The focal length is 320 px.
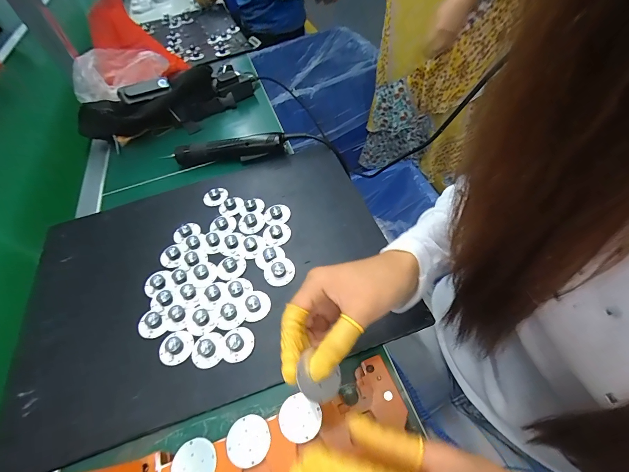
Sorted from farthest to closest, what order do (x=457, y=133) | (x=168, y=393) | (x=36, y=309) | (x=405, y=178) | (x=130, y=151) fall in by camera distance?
(x=405, y=178)
(x=457, y=133)
(x=130, y=151)
(x=36, y=309)
(x=168, y=393)

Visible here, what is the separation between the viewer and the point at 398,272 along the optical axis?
10.42 inches

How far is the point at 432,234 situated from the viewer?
313 mm

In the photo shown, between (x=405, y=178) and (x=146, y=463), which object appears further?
(x=405, y=178)

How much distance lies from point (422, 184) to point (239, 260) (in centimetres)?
81.7

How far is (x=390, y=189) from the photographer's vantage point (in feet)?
3.645

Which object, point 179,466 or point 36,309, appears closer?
point 179,466

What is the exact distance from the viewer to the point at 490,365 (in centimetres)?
37.3

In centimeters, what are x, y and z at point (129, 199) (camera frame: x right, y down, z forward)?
(-33.8, -6.6, 58.1)

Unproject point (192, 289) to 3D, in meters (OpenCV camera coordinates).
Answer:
(-0.157, 0.068, 0.410)

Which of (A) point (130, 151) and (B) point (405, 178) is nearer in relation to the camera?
(A) point (130, 151)

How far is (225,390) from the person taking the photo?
0.339 m

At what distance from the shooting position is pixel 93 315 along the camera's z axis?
16.40 inches

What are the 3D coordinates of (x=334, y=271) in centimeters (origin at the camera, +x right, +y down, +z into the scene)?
(1.7, 3.0, 27.1)

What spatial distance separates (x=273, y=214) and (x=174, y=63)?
22.26 inches

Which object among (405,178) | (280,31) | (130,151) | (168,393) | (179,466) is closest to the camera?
(179,466)

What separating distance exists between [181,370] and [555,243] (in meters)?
0.373

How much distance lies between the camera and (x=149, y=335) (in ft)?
1.267

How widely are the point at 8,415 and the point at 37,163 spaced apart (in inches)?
33.15

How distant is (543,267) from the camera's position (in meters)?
0.234

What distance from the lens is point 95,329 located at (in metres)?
0.404

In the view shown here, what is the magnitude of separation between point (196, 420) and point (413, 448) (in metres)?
0.227

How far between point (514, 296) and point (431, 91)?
0.777 metres
